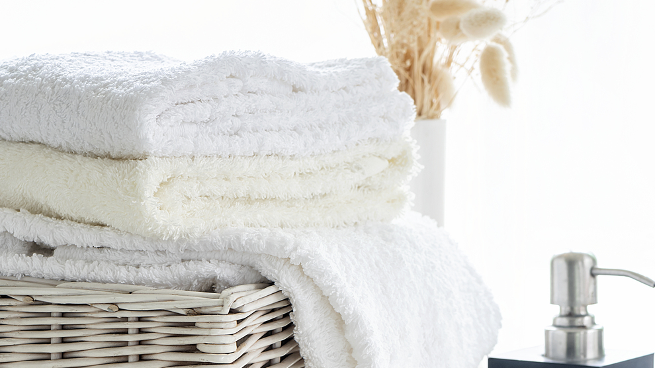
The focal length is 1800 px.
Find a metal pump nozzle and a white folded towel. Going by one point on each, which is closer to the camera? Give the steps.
Metal pump nozzle: pixel (575, 306), depth ≈ 95.9 cm
White folded towel: pixel (337, 294), depth ≈ 83.8 cm
Comparison: 83.8 < 95.9
Answer: white folded towel
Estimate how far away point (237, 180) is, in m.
0.857
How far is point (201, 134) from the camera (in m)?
0.832
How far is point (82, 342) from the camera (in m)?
0.841
